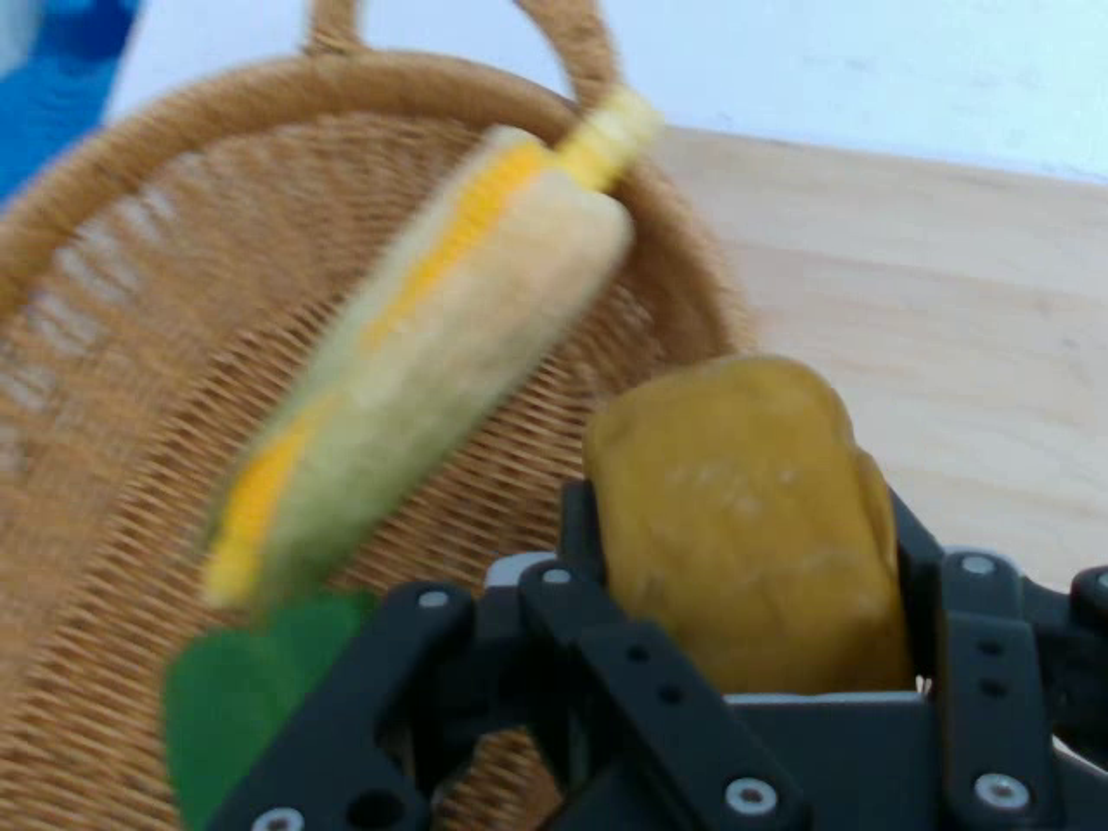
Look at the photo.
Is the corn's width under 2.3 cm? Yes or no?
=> no
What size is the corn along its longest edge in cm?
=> That's around 20.4 cm.
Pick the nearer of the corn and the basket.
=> That would be the corn.
